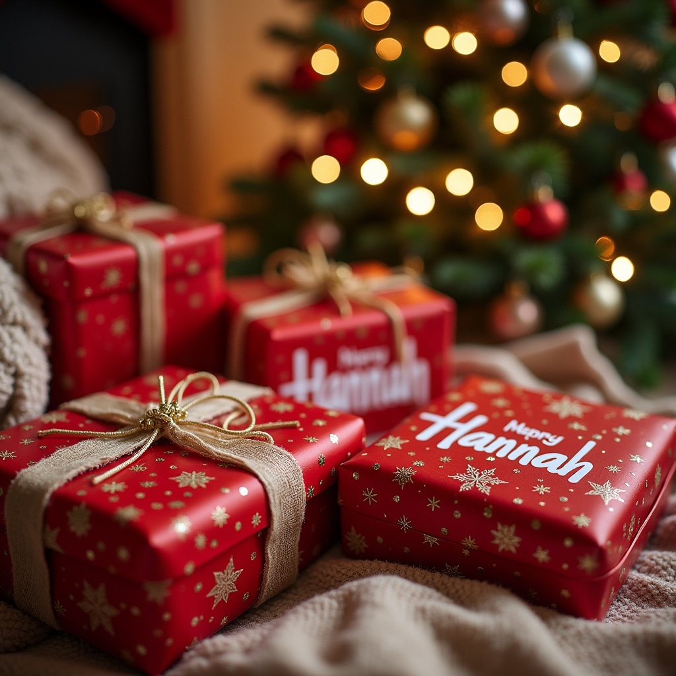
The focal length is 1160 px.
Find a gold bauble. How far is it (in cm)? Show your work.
Pixel: (406, 122)
Edge pixels: (375, 127), (436, 118)
Size in pixels = sqrt((436 - 375)**2 + (127 - 118)**2) = 62 px
Real size ~ 6.9 cm
Distance from the camera = focal length * real size / size in pixels = 1160 * 6.9 / 62 = 129.1 cm
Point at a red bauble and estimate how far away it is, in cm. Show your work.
Pixel: (541, 219)
Edge pixels: (513, 221), (567, 217)
Size in pixels = sqrt((567 - 513)**2 + (221 - 217)**2) = 54 px
Real size ~ 5.9 cm
Distance from the camera = focal length * real size / size in pixels = 1160 * 5.9 / 54 = 126.7 cm
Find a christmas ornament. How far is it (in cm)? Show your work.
Pixel: (563, 66)
Edge pixels: (560, 99), (568, 26)
Size in pixels = sqrt((568 - 560)**2 + (99 - 26)**2) = 73 px
Real size ~ 7.6 cm
Distance from the camera = focal length * real size / size in pixels = 1160 * 7.6 / 73 = 120.8 cm
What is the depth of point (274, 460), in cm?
89.2
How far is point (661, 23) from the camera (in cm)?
126.3
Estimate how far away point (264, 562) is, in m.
0.895
